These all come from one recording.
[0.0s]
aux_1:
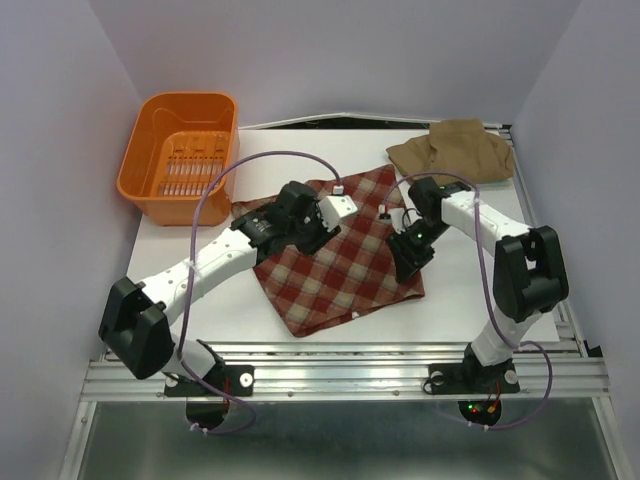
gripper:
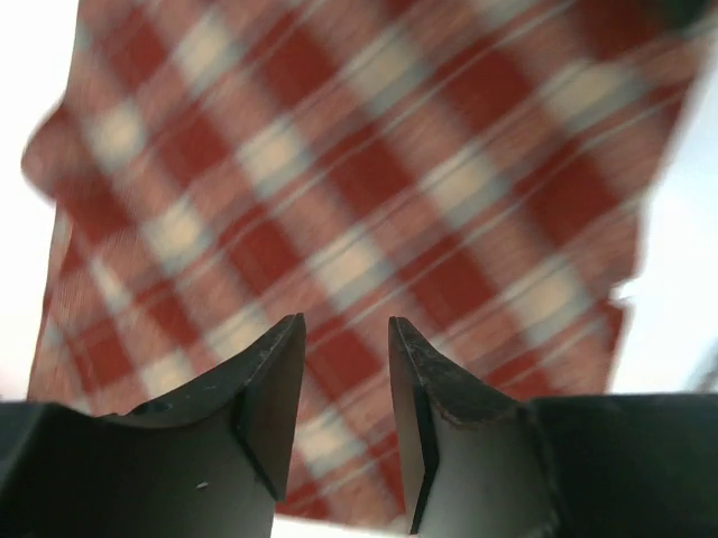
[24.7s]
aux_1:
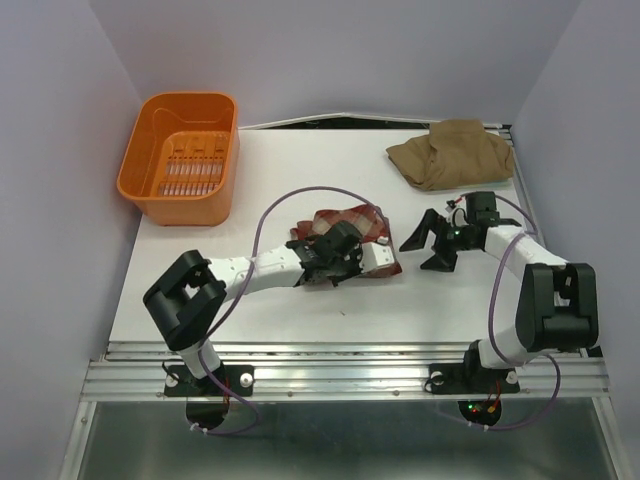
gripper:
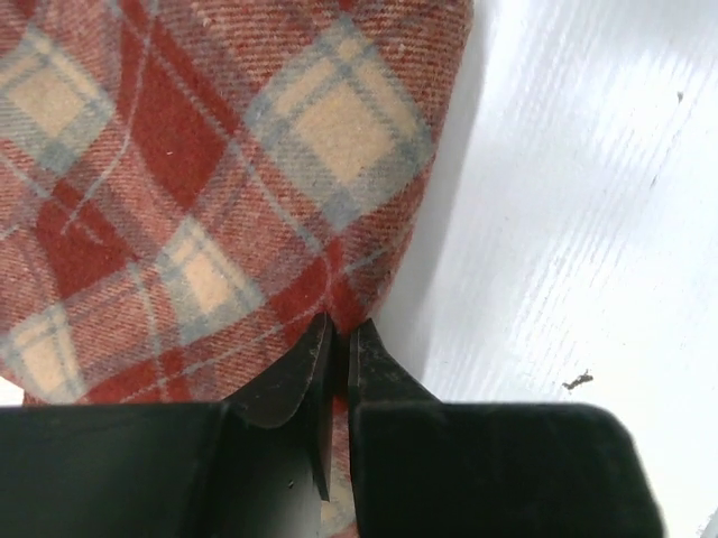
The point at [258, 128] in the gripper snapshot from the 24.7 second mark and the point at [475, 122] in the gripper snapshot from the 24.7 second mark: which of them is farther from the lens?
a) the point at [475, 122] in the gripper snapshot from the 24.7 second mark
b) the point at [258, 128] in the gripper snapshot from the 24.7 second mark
a
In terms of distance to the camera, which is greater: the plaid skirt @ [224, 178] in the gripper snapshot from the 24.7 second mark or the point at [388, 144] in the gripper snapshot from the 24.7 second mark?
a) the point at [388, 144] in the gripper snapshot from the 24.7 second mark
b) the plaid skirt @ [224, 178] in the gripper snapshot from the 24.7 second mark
b
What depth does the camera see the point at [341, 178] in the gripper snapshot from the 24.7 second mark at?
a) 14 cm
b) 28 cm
a
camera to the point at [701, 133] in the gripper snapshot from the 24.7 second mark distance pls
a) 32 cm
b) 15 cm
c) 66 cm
b
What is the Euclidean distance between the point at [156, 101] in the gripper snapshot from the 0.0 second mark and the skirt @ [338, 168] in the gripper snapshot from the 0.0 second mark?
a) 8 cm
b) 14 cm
b
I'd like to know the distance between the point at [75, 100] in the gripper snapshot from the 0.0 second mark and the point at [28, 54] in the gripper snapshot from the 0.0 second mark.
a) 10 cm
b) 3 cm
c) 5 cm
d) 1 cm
c
